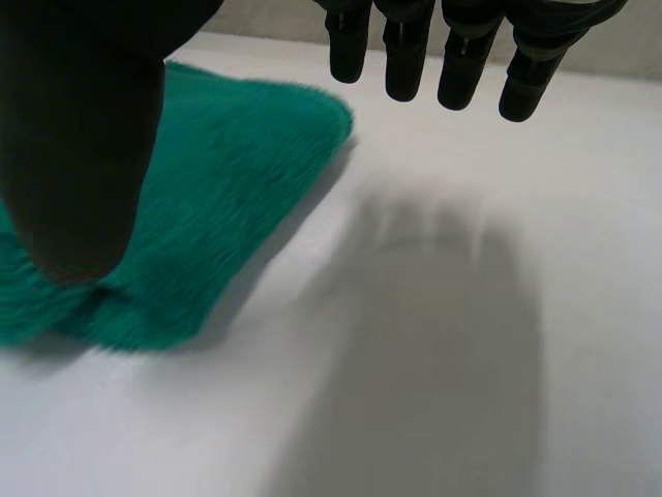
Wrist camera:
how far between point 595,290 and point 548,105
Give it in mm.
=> I get 305mm.
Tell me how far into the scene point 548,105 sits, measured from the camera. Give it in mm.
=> The camera is 407mm from point 548,105.
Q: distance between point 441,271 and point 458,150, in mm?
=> approx 144mm
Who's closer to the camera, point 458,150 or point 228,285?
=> Should be point 228,285.
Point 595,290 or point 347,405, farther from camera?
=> It's point 595,290.
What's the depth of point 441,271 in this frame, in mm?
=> It's roughly 179mm from the lens.
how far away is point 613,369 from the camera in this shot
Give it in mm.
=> The camera is 139mm from point 613,369.
